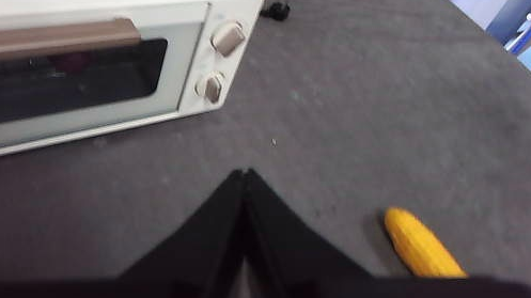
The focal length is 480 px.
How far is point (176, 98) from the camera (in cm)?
56.1
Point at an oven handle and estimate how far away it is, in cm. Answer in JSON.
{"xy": [15, 44], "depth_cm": 36.7}
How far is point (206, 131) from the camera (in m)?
0.617
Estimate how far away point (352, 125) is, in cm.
70.8
